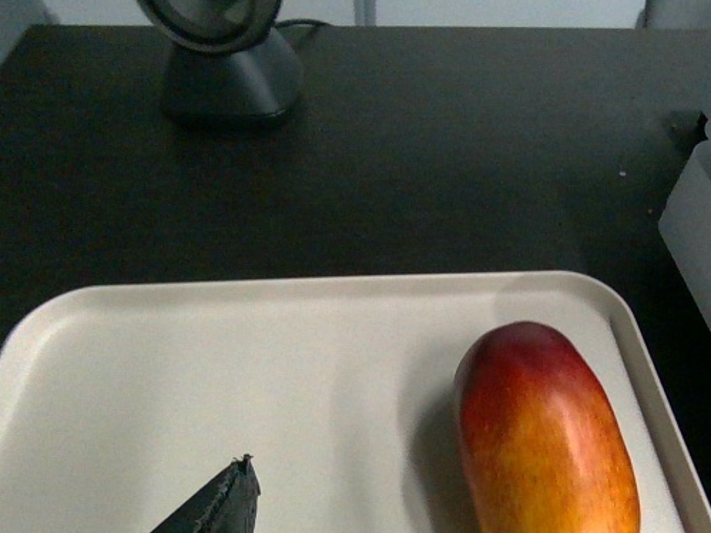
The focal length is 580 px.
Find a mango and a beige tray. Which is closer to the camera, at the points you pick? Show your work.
Mango: at (542, 449), depth ≈ 19.0 cm
Beige tray: at (124, 392), depth ≈ 26.2 cm
Compare the depths: 19.0 < 26.2
Answer: mango
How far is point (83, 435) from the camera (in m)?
0.247
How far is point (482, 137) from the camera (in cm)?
40.8
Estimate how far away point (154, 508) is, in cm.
23.0
